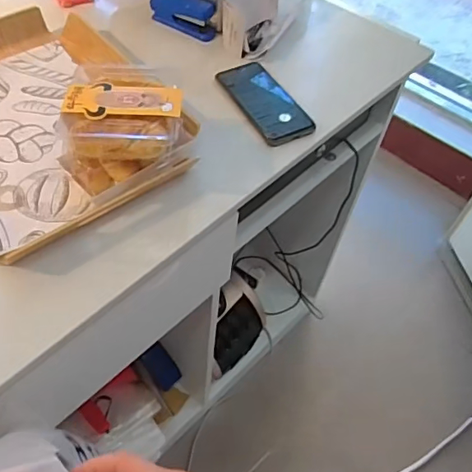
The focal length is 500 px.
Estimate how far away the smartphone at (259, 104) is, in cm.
73.2
